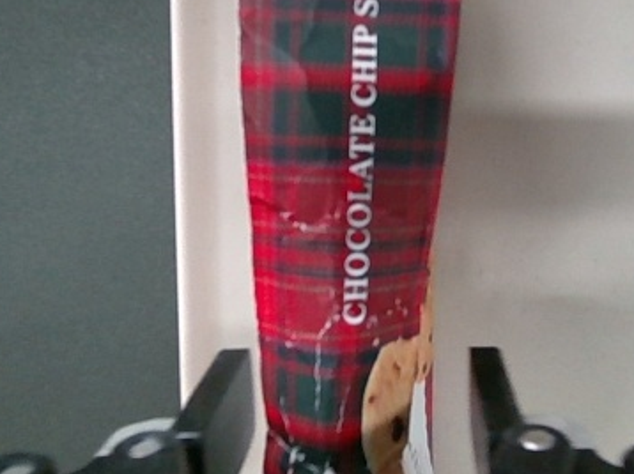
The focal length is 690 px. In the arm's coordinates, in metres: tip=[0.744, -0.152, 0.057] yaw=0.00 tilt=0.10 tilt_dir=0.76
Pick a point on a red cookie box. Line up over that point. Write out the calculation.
Red cookie box: at (349, 144)
Going straight down, the gripper lands at: (352, 370)
Error right in the image ≈ 0.000 m
Error up in the image ≈ 0.057 m
Image right, in the arm's axes = (cos(yaw), sin(yaw)) = (cos(0.00), sin(0.00)) = (1.000, 0.000)
Image up, in the arm's axes = (-sin(yaw), cos(yaw)) = (0.000, 1.000)
Move = error right × image right + error up × image up = 0.000 × (1.000, 0.000) + 0.057 × (0.000, 1.000) = (0.000, 0.057) m
Target = tip + move = (0.744, -0.152) + (0.000, 0.057) = (0.744, -0.095) m
Length of the move = √(0.000² + 0.057²) = 0.057 m
Lined up to begin with (within 0.02 m)? 0.057 ≥ 0.02, so no
